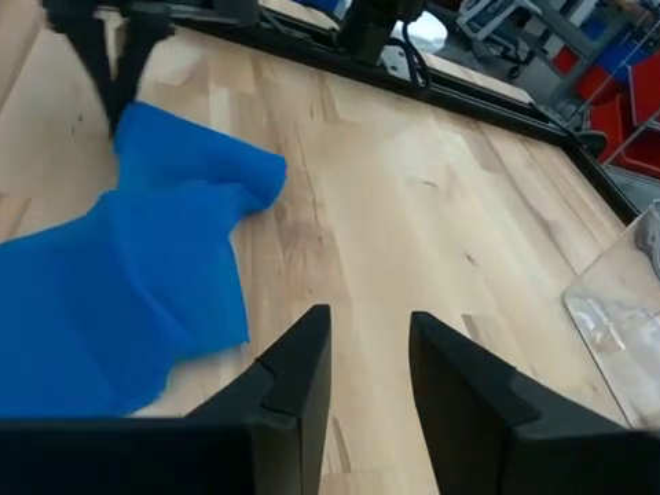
> Q: in the end effector's frame, how should the end effector translate to align with the blue cloth near (46, 325)?
1: 141 millimetres left / 48 millimetres down
2: 141 millimetres left / 48 millimetres up
3: 141 millimetres right / 48 millimetres up
4: 141 millimetres right / 48 millimetres down
1
> what is distance of the blue cloth near (46, 325) to the camera
1: 389 millimetres
2: 747 millimetres
3: 1438 millimetres
4: 202 millimetres
4
